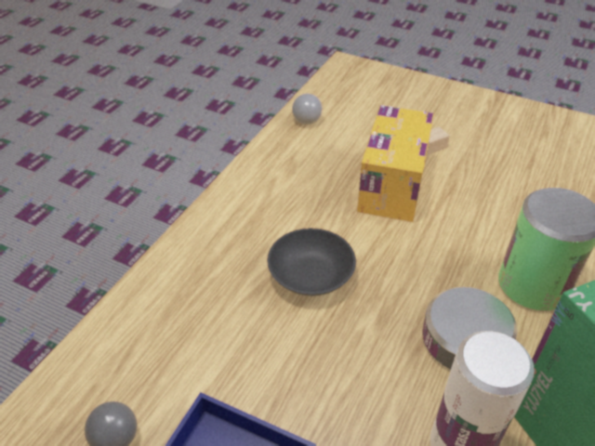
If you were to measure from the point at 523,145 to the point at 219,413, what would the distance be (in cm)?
55.0

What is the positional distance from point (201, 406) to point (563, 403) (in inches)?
11.65

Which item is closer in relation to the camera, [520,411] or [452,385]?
[452,385]

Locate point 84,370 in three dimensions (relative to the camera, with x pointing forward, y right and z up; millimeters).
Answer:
(575, -201, -139)

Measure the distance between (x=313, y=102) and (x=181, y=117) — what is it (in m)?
1.177

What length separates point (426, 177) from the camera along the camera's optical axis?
77.9cm

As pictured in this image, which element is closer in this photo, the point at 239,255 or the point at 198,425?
the point at 198,425

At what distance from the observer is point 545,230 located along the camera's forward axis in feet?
1.828

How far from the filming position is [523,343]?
1.961 feet

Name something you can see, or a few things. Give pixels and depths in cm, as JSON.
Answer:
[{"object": "can", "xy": [548, 247], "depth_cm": 56.3}, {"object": "ball", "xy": [307, 109], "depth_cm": 83.1}]

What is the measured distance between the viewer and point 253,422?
0.512 m

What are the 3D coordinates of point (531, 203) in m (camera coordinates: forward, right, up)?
(0.580, 0.222, 0.018)

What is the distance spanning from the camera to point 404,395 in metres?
0.557

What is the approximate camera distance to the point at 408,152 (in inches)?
27.18

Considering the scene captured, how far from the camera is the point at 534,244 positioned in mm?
573

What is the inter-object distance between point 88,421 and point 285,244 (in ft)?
0.888

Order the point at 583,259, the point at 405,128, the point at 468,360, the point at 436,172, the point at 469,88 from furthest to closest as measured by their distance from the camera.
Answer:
the point at 469,88
the point at 436,172
the point at 405,128
the point at 583,259
the point at 468,360

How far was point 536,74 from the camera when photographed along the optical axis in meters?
2.120
